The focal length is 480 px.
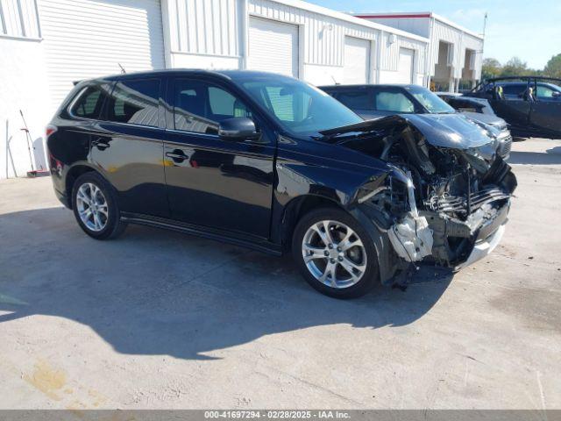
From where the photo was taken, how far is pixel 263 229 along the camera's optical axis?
4352mm

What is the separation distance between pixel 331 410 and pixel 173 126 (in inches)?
124

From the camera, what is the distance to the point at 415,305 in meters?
4.01

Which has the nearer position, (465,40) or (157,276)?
(157,276)

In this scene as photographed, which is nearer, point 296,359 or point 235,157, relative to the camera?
point 296,359

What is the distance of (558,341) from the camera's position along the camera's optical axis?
11.3 ft

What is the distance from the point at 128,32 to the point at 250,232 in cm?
903

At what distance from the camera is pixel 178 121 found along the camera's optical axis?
4.77m

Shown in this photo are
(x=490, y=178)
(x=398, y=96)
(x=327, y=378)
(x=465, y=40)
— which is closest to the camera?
(x=327, y=378)

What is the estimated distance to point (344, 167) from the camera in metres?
3.84

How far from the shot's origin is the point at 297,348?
134 inches

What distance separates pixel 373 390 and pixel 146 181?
3.21 metres

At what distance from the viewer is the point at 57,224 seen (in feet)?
21.1

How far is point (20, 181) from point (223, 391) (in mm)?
8111

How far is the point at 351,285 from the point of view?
3992 millimetres

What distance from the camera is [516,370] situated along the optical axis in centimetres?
312

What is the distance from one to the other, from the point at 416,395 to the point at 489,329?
3.55 ft

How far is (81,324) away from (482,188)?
3.92 meters

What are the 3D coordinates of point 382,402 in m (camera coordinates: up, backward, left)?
(-1.12, -2.83, -0.60)

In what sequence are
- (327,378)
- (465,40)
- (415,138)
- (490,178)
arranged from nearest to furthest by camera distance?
(327,378) → (415,138) → (490,178) → (465,40)

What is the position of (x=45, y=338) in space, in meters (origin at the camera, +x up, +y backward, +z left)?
(-0.95, -3.58, 1.75)

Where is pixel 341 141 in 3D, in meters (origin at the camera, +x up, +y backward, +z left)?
(0.57, -4.02, -0.51)
